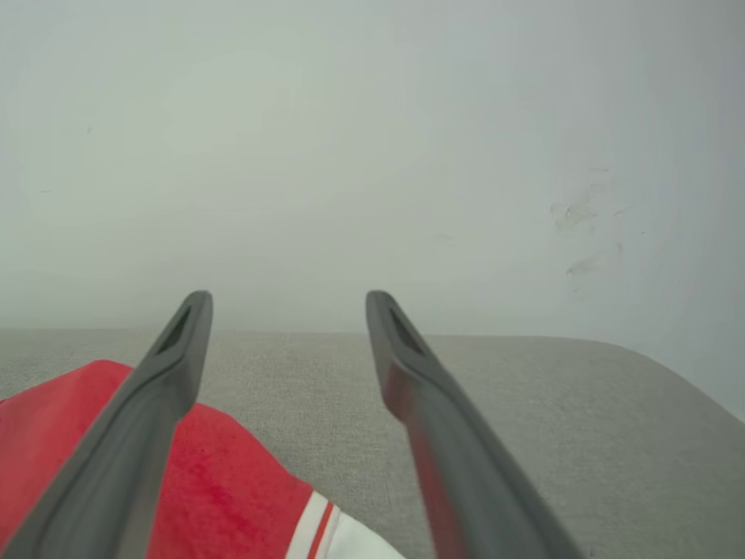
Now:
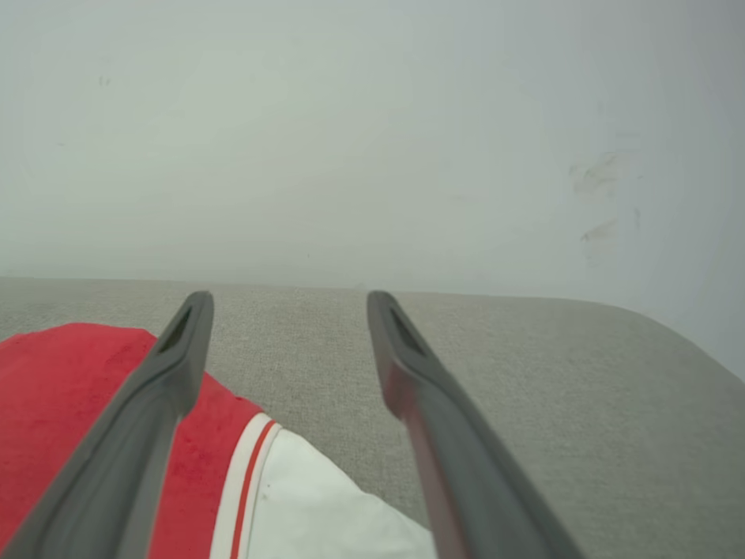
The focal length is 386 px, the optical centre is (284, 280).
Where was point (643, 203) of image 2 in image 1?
[624, 237]
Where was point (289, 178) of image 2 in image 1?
[276, 223]
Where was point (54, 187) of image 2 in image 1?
[41, 237]
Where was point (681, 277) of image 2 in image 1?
[668, 308]
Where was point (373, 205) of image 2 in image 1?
[359, 247]
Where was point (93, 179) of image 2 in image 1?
[81, 228]
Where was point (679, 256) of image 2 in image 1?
[665, 287]
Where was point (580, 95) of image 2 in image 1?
[554, 136]
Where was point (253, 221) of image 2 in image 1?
[241, 266]
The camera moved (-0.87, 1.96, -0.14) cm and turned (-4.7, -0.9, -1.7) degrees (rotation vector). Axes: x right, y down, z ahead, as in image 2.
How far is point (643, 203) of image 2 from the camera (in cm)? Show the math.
Same point in image 1: (624, 237)
Lens distortion: too large to triangulate
Estimated depth ≈ 54.3 cm
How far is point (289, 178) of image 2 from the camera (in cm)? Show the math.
Same point in image 1: (276, 223)
Lens distortion: small
Corrected for the turn = (276, 223) rotated by (4.7, 0.9, 1.7) degrees = (284, 190)
Disparity in y = 190 - 178 = 12 px
Pixels from centre = 190 - 280 = -90 px
Depth = (focal length × move down - pixels from centre × move ahead) / disparity = (386 × 1.96 - (-90) × (-0.14)) / 12 = (756.56 - 12.6) / 12 = 743.96 / 12 = 62.0 cm
